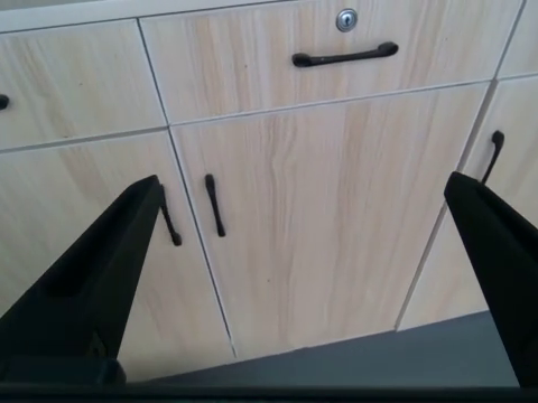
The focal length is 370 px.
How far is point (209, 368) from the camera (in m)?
1.103
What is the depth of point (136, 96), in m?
0.433
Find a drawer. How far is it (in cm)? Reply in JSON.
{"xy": [221, 52], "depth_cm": 41.5}
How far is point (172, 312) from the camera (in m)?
0.840
